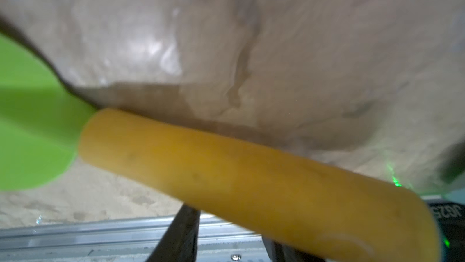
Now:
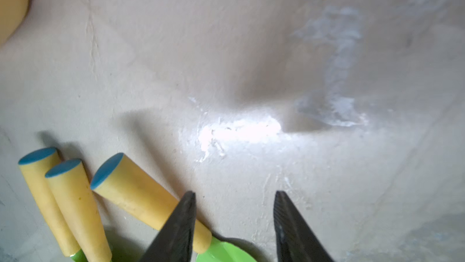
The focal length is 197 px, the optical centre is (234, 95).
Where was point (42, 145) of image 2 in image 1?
out of view
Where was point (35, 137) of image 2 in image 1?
out of view
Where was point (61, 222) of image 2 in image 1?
out of view
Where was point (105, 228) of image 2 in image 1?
out of view
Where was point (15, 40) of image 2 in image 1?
out of view
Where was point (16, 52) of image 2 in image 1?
out of view
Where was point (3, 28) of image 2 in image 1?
out of view
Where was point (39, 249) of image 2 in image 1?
out of view
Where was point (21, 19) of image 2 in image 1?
out of view
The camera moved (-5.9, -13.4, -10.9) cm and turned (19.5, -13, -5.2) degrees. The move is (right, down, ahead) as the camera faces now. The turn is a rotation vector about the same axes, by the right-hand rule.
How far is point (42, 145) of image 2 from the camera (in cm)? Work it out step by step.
Same point in image 1: out of view, so can't triangulate
Depth by eye: about 19.4 cm
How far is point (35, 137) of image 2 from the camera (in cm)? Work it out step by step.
Same point in image 1: out of view, so can't triangulate
Depth by eye: about 19.2 cm
